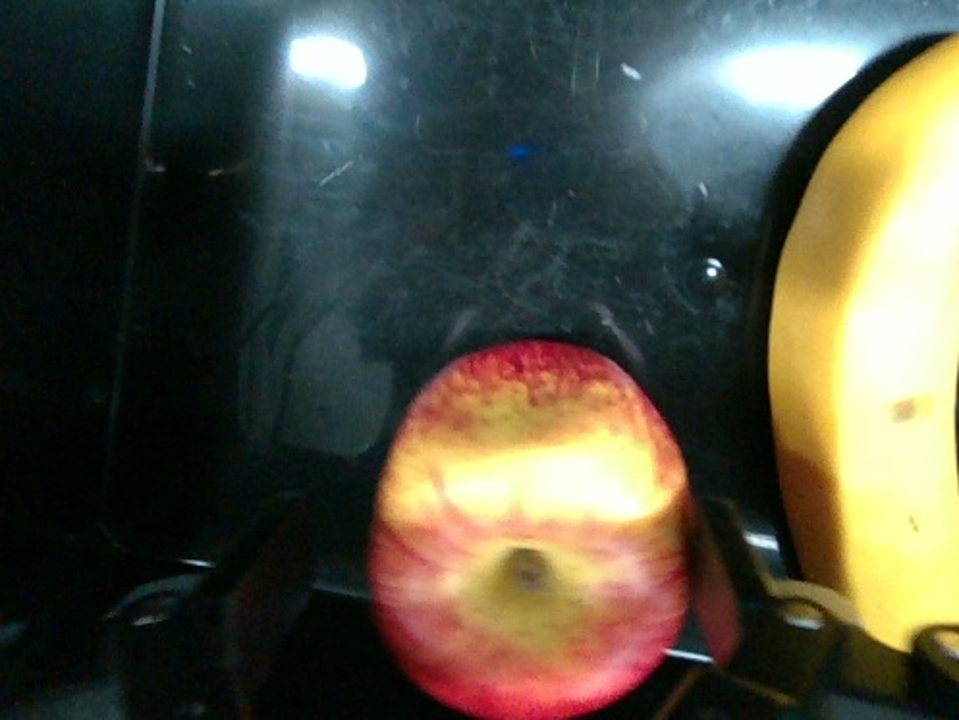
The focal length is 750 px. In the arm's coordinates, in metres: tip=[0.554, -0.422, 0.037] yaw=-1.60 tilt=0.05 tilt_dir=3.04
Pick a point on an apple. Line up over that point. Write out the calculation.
Apple: pixel (529, 541)
Where the gripper would land: (499, 547)
Offset right in the picture ≈ 0.008 m
Offset up in the picture ≈ 0.017 m
Picture right, in the arm's axes = (cos(yaw), sin(yaw)) = (cos(-1.60), sin(-1.60)) = (-0.029, -1.000)
Picture up, in the arm's axes = (-sin(yaw), cos(yaw)) = (1.000, -0.029)
Move = offset right · picture right + offset up · picture up = 0.008 · (-0.029, -1.000) + 0.017 · (1.000, -0.029) = (0.017, -0.008) m
Target = tip + move = (0.554, -0.422) + (0.017, -0.008) = (0.571, -0.430) m
Length of the move = √(0.017² + (-0.008)²) = 0.019 m
Lined up already (within 0.02 m)? 0.019 < 0.02, so yes
